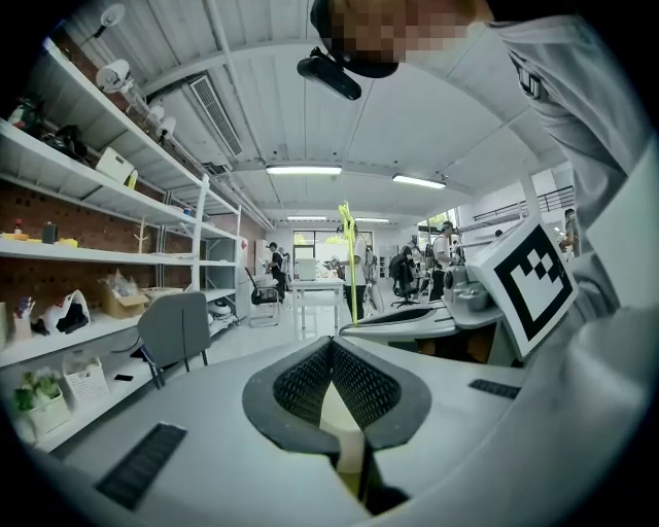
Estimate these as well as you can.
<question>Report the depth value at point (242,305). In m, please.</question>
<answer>It's 2.830 meters away.</answer>
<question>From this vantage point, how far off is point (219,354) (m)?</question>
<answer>Estimated at 1.600 meters.</answer>
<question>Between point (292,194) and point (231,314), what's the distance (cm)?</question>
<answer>That's roughly 331.4 centimeters.</answer>
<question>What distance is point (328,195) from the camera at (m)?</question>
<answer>Around 4.308 meters.</answer>
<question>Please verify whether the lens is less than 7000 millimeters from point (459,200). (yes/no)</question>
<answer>Yes</answer>
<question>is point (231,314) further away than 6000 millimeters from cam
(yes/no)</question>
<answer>No</answer>
